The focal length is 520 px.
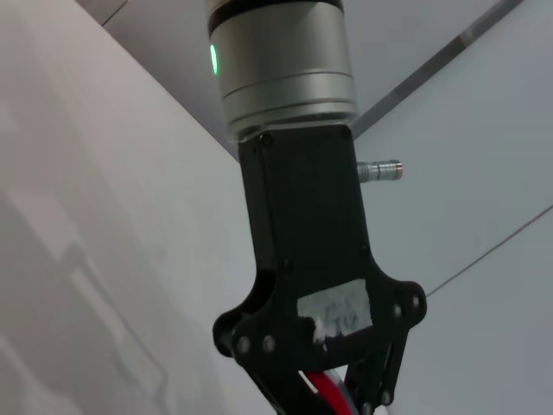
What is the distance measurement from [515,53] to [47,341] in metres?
0.805

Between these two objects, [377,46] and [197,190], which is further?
[377,46]

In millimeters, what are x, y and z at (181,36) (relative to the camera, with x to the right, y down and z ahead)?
(-143, -243, 744)

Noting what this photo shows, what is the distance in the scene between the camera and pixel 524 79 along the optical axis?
78.5cm

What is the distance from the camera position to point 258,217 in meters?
0.171

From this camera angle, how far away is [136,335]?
0.959 ft

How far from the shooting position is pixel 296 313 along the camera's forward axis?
162mm

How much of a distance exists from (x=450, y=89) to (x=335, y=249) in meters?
0.778

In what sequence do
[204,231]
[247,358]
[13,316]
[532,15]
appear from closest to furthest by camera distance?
1. [247,358]
2. [13,316]
3. [204,231]
4. [532,15]

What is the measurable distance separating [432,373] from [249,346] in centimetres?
57.4

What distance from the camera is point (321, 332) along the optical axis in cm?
16.3

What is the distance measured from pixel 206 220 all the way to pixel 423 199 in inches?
16.75

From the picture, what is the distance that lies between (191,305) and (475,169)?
0.541 meters

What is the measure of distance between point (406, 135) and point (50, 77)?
2.022 ft

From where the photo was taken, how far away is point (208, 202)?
0.519 meters

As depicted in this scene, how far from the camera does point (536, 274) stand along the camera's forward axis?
63.9 centimetres

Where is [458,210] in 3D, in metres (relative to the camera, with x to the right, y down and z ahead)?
(0.250, 0.003, 0.748)

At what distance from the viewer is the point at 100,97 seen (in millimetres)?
473

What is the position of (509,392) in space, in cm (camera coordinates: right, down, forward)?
(25.6, 20.8, 59.7)

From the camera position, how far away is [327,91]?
0.168m

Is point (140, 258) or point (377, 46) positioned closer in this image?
point (140, 258)

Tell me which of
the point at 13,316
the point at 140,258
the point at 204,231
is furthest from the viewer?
the point at 204,231

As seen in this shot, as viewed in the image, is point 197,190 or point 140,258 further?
point 197,190
